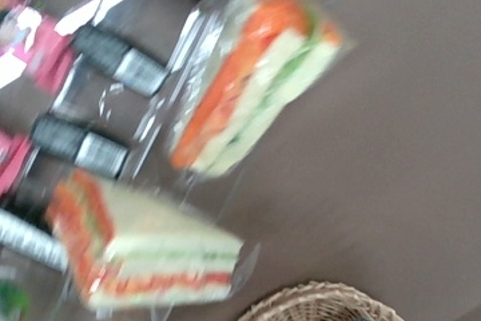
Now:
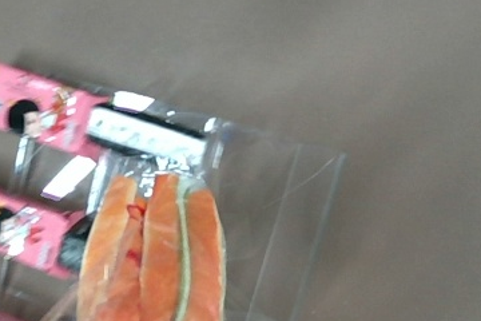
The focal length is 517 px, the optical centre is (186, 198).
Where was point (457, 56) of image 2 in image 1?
out of view
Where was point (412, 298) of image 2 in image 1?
[338, 176]
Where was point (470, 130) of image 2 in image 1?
[413, 42]
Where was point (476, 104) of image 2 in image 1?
[422, 21]
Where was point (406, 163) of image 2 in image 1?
[358, 59]
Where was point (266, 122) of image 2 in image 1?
out of view
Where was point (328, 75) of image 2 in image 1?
out of view
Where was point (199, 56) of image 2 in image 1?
out of view
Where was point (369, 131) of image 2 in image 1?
[335, 24]
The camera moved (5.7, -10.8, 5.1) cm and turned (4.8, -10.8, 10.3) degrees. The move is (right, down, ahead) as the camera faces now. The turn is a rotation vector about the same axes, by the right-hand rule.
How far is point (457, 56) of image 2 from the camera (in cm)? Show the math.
Match in image 1: out of view, so can't triangulate
Estimated depth ≈ 43.3 cm
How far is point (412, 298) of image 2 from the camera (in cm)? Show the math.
Match in image 1: (338, 176)
Lens distortion: small
Corrected for the turn = (338, 176) rotated by (-4.8, 10.8, -10.3) degrees = (447, 181)
Parallax in y = 181 - 298 = -117 px
Pixels from centre = 181 - 198 = -17 px
Depth = (focal length · move down - pixels from centre · move ahead) / parallax = (517 · (-10.8) - (-17) · 5.1) / (-117) = (-5583.6 - (-86.7)) / (-117) = -5496.9 / (-117) = 47.0 cm
